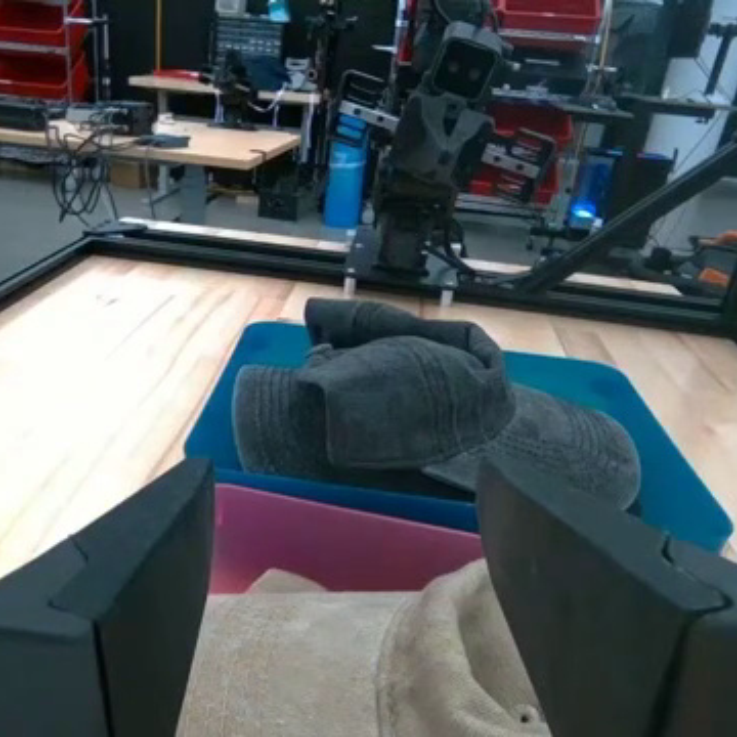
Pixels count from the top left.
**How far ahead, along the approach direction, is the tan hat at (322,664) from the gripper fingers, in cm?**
8.6 centimeters

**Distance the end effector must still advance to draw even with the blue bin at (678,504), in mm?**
204 millimeters

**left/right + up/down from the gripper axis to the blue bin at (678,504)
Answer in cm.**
Right by 19.2 centimeters, then down by 12.6 centimeters

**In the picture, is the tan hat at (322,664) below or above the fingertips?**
Below

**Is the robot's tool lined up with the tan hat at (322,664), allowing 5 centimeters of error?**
No

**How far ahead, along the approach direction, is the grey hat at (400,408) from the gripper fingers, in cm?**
23.4 centimeters

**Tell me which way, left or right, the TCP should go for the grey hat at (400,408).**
Right

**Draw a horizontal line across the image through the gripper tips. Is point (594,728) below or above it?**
Below

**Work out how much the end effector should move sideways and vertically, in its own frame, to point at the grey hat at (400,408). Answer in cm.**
Right by 4.8 centimeters, then down by 8.4 centimeters

